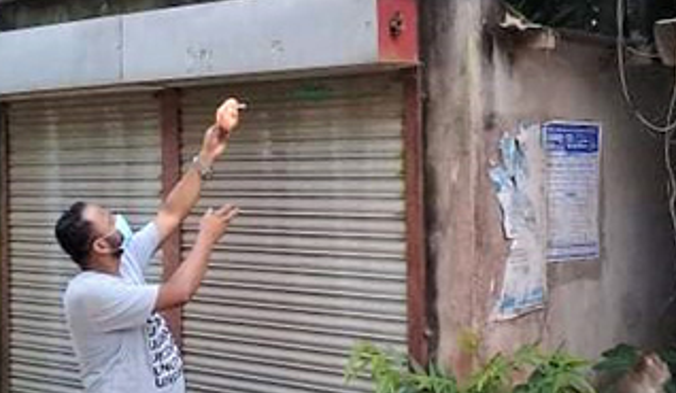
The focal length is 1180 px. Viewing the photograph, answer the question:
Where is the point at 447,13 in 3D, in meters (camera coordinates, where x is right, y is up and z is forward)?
(0.45, 0.76, 4.88)

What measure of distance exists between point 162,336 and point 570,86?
2315 mm

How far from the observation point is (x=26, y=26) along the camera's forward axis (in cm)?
698

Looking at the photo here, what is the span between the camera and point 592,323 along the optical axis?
18.4ft

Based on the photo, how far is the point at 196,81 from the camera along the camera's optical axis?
5.66m

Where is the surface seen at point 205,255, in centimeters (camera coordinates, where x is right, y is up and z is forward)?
(-44, -20, 390)

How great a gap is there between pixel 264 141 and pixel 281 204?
0.32 meters

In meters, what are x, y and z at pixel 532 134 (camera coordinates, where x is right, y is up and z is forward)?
(0.84, 0.27, 5.16)

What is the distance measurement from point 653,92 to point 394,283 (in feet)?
5.96

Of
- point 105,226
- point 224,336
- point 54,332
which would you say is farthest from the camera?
point 54,332

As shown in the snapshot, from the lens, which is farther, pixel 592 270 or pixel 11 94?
pixel 11 94

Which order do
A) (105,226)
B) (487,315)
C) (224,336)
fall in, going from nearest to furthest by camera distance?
(105,226) → (487,315) → (224,336)

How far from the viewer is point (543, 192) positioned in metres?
5.23

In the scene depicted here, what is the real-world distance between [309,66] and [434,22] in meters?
0.56

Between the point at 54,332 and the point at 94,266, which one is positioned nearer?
the point at 94,266

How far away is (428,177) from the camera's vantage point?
16.2 feet

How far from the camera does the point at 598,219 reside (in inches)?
221

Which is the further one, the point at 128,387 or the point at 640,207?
the point at 640,207

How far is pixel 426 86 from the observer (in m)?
4.96

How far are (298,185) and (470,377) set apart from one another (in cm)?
125

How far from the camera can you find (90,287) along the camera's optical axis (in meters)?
3.92

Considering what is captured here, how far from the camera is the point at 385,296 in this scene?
513 centimetres

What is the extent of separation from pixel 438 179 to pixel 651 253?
1595 millimetres
